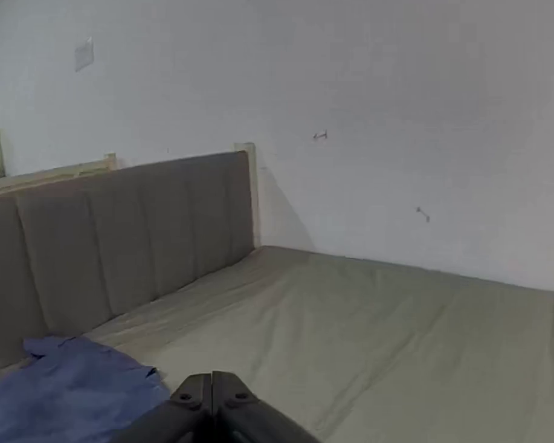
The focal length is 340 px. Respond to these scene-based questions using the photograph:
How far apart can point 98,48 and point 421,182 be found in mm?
1791

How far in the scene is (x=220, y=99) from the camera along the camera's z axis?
4.202 feet

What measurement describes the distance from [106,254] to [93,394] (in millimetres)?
357

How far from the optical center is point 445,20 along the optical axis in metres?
0.81

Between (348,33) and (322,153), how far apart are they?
400 mm

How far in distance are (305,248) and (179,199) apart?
513mm

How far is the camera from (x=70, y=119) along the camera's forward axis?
1.95m

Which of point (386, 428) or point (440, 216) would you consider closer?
point (386, 428)

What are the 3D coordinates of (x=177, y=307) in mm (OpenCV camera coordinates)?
(-246, 218, 821)

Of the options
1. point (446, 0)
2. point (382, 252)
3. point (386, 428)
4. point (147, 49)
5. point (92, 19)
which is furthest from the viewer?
point (92, 19)

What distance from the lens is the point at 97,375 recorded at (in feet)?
1.71

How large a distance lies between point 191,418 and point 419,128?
40.23 inches

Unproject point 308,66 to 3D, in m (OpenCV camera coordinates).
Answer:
(0.119, -0.509, 1.069)

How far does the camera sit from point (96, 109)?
1754 millimetres

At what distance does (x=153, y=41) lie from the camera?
1397mm

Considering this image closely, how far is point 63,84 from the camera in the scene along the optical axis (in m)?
1.92

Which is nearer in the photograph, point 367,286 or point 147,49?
point 367,286

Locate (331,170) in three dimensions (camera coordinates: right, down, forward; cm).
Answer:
(18.3, -16.5, 112.0)

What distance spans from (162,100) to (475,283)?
1.42 metres

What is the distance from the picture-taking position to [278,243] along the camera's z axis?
1299 millimetres

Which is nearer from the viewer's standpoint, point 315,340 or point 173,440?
point 173,440

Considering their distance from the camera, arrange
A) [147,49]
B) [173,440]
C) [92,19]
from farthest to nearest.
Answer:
1. [92,19]
2. [147,49]
3. [173,440]

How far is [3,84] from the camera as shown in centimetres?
262.3
